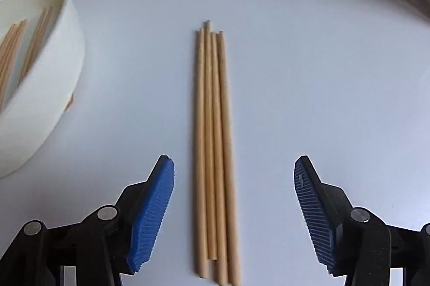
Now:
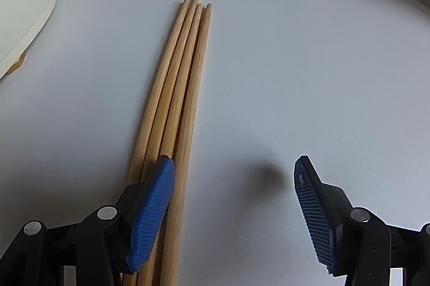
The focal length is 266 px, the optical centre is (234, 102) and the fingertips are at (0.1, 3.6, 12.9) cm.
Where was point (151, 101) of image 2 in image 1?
[198, 128]
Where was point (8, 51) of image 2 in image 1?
[62, 96]
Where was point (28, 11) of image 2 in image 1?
[71, 60]
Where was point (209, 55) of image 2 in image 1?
[230, 79]
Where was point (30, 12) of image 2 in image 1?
[72, 60]
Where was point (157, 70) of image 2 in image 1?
[195, 98]
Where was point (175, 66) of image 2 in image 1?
[208, 93]
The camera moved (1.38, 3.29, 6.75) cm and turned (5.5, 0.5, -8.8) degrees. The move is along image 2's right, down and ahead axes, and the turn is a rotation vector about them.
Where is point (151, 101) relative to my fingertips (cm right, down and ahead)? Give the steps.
Match in image 1: (198, 128)
Lens distortion: too large to triangulate
Depth by eye ~ 15.1 cm
Right of the camera ~ -4.9 cm
Down from the camera ~ -0.1 cm
From the fingertips = (right, down, depth) - fingertips = (-4.9, -0.1, 15.1) - (0.1, 3.6, 12.9) = (-5.0, -3.7, 2.2) cm
Between the fingers? no
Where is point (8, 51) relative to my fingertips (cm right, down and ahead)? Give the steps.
Match in image 1: (62, 96)
Lens distortion: too large to triangulate
Depth by eye ~ 15.6 cm
Right of the camera ~ -18.5 cm
Down from the camera ~ -4.3 cm
From the fingertips = (right, down, depth) - fingertips = (-18.5, -4.3, 15.6) - (0.1, 3.6, 12.9) = (-18.6, -7.9, 2.7) cm
Between the fingers? no
